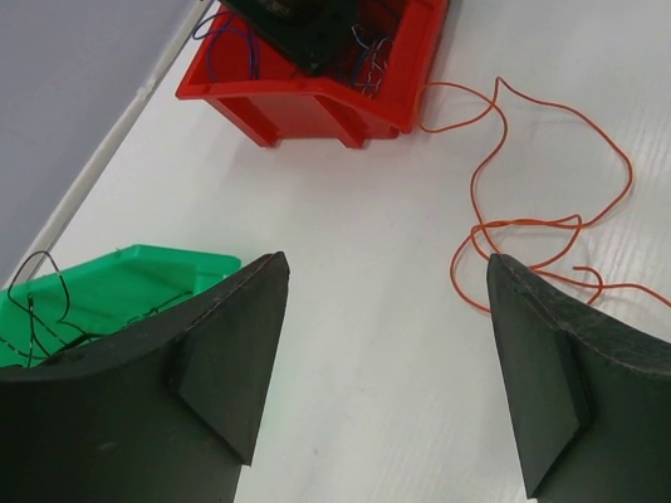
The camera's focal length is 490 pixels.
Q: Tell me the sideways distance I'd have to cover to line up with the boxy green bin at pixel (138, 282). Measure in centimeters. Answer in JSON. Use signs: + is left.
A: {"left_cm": 18.2}
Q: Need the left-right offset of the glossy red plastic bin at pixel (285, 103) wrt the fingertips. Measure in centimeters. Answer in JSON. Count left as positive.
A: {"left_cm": 8.0}
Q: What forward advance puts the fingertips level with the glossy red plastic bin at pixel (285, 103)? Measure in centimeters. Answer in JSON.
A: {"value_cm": 20.0}
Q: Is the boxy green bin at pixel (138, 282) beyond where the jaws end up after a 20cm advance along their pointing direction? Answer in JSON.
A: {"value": false}
